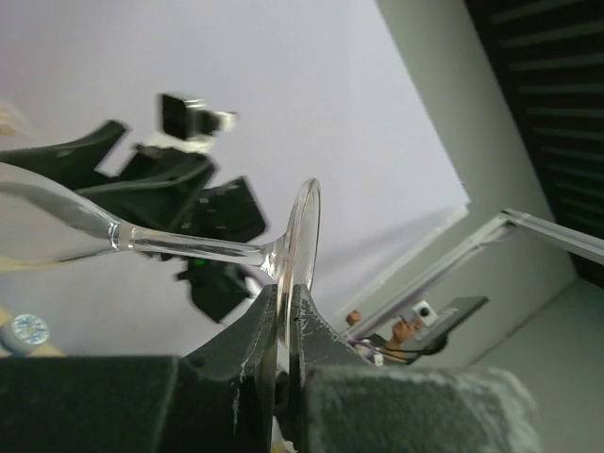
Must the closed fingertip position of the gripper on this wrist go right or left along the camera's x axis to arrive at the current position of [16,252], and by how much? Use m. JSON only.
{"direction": "left", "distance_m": 0.122}

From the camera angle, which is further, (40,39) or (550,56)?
(550,56)

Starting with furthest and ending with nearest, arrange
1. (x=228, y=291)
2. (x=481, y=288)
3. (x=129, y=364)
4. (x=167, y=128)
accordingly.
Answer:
(x=481, y=288), (x=228, y=291), (x=167, y=128), (x=129, y=364)

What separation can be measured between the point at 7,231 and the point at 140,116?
1.887 feet

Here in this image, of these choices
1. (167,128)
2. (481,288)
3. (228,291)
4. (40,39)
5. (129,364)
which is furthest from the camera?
(481,288)

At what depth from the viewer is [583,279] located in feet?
7.736

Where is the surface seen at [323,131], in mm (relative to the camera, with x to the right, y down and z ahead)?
(34, -204, 765)

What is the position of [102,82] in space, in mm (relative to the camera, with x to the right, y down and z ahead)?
(-359, -259, 638)

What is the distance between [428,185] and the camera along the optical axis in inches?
34.06

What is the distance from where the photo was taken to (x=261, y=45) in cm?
68.8

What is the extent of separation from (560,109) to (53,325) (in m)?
2.157

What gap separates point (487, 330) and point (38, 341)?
240.0 cm

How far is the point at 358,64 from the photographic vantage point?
741 mm

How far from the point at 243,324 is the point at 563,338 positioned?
2.621 metres

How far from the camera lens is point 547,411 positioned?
1.890 metres

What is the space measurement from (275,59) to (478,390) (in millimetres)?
754

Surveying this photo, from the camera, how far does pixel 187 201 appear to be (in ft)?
1.033

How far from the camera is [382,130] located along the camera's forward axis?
0.797 meters

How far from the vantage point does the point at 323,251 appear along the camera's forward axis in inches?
33.29

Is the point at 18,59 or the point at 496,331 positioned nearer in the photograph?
the point at 18,59

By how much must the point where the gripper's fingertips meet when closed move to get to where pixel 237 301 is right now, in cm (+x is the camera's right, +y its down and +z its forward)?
(-7.2, 5.8, 27.8)

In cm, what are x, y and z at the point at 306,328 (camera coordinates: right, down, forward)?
(0.0, 2.5, 9.4)

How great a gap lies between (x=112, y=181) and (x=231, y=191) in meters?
0.118

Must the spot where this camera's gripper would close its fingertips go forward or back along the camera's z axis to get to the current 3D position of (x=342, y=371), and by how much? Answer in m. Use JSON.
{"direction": "back", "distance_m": 0.115}

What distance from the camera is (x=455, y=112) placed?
1954mm

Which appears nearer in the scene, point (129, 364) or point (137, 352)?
point (129, 364)

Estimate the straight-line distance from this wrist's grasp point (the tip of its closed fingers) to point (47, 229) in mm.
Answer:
113
